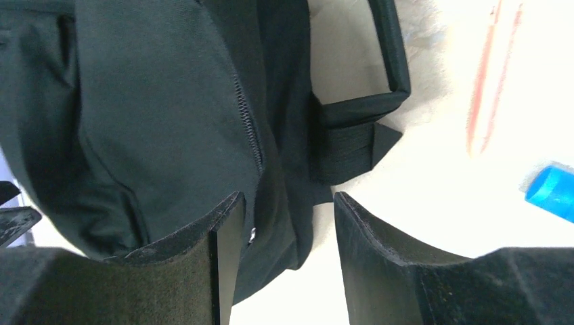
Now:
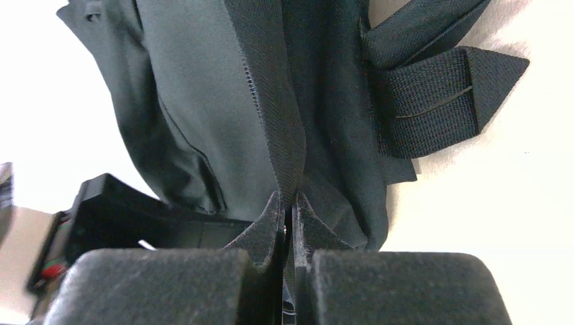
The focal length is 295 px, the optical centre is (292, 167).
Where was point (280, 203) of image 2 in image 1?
on the gripper
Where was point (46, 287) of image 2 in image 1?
out of view
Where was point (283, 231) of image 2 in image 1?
on the gripper
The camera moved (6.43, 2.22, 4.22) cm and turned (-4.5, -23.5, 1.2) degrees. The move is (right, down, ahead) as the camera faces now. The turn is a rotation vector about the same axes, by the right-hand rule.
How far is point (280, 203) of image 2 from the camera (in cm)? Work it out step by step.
In image 1: it moves with the camera, so can't triangulate
Depth by eye ~ 12.3 cm
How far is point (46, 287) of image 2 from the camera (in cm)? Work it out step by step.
In image 1: out of view, so can't triangulate
Depth by eye ~ 13.7 cm
